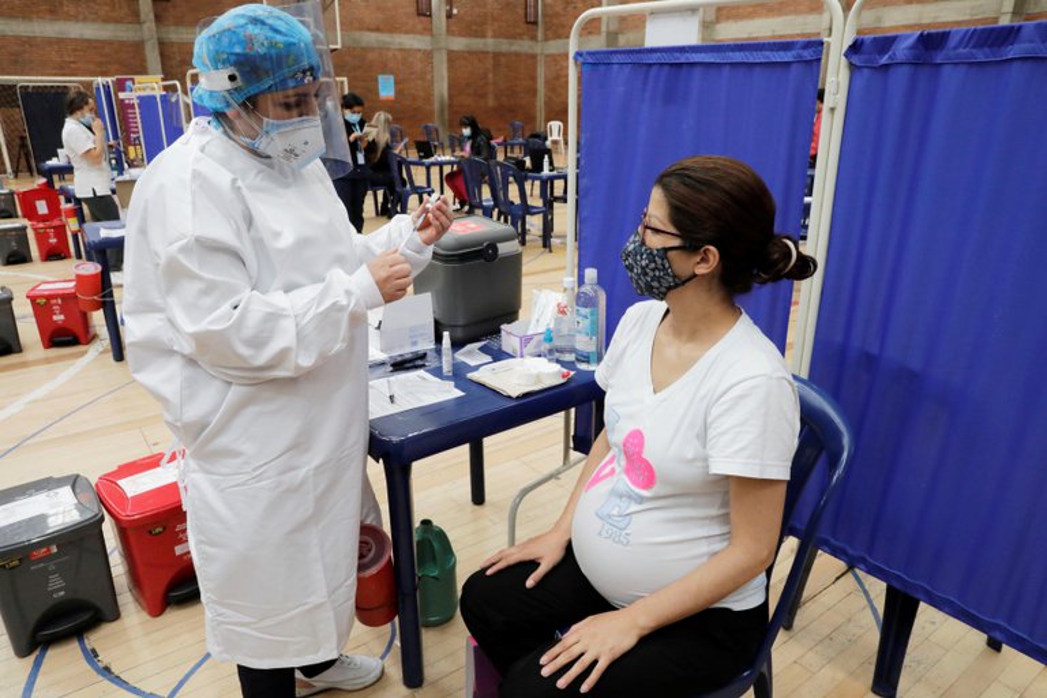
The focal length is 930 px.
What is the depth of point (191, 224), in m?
1.966
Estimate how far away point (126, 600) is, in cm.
308.3
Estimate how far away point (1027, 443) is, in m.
2.172
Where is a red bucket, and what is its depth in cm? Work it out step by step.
Pixel: (375, 578)
Edge pixels: (374, 526), (376, 626)
Apparent size = sqrt((376 - 374)^2 + (626 - 526)^2) = 100 px
True size ≈ 27.2 cm
Distance = focal length * true size / apparent size = 930 * 27.2 / 100 = 253.0 cm
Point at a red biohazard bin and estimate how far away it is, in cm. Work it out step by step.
Pixel: (150, 532)
Edge pixels: (131, 461), (169, 603)
Apparent size = sqrt((169 - 131)^2 + (603 - 461)^2) = 147 px
True size ≈ 46.2 cm
Distance = focal length * true size / apparent size = 930 * 46.2 / 147 = 292.3 cm
